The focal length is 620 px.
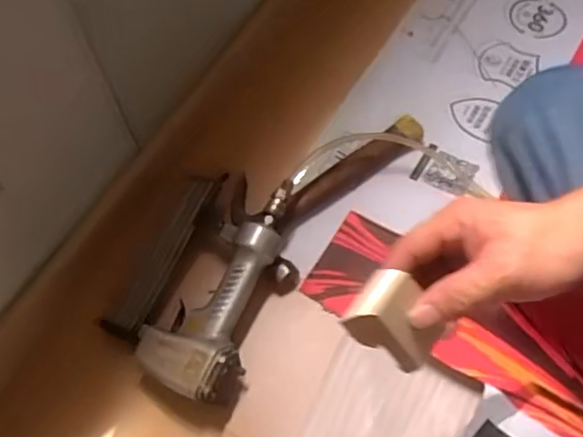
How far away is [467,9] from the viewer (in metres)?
0.976

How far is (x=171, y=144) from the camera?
0.804 metres

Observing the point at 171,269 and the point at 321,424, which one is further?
the point at 171,269

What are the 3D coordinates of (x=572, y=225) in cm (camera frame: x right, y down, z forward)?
(17.3, 0.4, 37.1)

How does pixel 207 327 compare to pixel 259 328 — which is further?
pixel 259 328

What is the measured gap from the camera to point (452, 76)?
0.898m

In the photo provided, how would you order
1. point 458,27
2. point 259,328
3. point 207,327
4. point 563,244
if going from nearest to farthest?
point 563,244 < point 207,327 < point 259,328 < point 458,27

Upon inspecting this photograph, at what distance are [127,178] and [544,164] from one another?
48.8cm

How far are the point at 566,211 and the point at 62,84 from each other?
0.491 m

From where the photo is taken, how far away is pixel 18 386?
68.0 cm

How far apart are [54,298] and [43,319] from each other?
25 millimetres

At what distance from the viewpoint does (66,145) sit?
2.209 ft

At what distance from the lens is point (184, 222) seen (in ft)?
2.498

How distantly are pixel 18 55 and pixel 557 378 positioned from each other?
645mm

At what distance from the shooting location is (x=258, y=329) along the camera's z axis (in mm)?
740

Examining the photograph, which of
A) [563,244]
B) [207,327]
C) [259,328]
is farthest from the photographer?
[259,328]

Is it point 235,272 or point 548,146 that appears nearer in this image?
point 548,146

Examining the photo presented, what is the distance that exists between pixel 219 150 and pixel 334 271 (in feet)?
0.752

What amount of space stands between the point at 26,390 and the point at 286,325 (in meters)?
0.290

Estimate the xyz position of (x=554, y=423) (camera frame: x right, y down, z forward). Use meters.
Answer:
(0.287, 0.224, 0.660)

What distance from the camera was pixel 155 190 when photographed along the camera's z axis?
0.790 metres

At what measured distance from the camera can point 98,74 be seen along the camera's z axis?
2.086 ft

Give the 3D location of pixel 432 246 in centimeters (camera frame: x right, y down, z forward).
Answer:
(9.1, 1.8, 39.5)
